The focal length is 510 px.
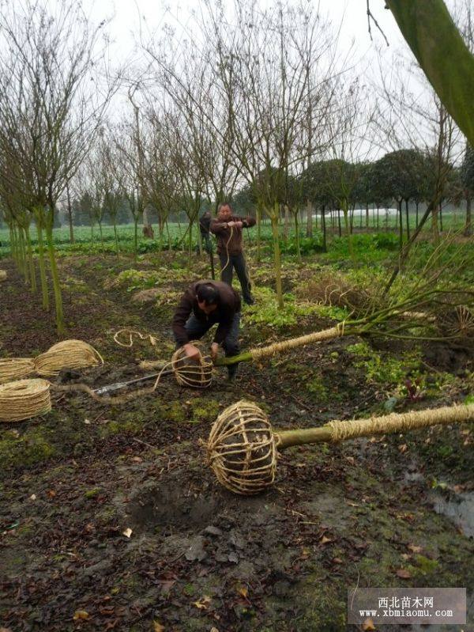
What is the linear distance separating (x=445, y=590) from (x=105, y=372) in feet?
13.5

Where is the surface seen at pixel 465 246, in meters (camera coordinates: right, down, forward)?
(2.46, -0.75, 5.50)

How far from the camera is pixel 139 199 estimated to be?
75.9 feet

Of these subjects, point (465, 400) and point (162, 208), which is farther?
point (162, 208)

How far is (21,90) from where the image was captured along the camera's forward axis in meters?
7.63

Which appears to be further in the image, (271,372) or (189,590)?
(271,372)

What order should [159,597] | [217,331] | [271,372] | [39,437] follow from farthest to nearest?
[271,372], [217,331], [39,437], [159,597]

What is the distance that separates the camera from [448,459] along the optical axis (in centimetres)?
418

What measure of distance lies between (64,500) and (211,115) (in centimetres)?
851

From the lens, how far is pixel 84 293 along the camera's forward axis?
42.1ft

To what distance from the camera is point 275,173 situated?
27.9 ft

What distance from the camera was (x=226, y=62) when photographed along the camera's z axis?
27.3 feet

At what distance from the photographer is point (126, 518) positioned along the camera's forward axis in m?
3.37

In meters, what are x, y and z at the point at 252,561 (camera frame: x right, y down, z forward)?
(0.09, 1.41, 2.93)

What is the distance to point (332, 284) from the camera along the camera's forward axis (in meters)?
9.15

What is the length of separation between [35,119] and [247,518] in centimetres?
655

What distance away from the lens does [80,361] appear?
6.14 metres

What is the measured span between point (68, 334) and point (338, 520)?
619 centimetres

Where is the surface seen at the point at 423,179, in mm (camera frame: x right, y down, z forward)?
(5279, -3878, 14492)

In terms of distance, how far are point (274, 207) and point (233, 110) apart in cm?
183

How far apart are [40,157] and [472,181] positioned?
1334 cm

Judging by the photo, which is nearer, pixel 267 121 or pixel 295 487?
pixel 295 487

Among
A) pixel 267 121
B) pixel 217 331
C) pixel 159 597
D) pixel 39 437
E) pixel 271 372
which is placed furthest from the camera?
pixel 267 121
